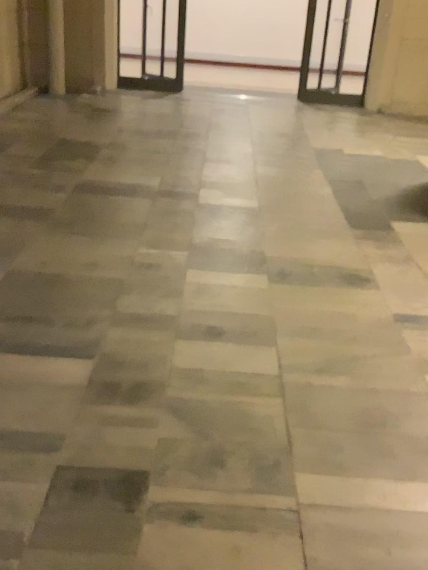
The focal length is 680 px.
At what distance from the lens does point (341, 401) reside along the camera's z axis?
8.44ft

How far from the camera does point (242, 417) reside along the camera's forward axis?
243cm

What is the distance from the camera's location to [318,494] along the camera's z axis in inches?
82.1

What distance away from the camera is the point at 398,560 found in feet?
6.06

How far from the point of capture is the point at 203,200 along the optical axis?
189 inches

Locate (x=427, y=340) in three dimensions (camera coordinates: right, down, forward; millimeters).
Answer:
(968, 253, 3089)

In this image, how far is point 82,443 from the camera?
2.24m

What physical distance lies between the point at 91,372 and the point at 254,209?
7.71 feet

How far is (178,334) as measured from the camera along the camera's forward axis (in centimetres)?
297

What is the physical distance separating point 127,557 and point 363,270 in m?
2.44

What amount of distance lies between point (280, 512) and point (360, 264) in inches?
85.8

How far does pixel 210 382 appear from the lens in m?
2.63

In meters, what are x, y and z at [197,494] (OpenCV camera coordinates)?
(-0.05, 0.63, 2.05)

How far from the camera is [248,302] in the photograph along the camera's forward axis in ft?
10.9

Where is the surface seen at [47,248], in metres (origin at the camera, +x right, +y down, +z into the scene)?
(-0.92, -0.20, 3.78)
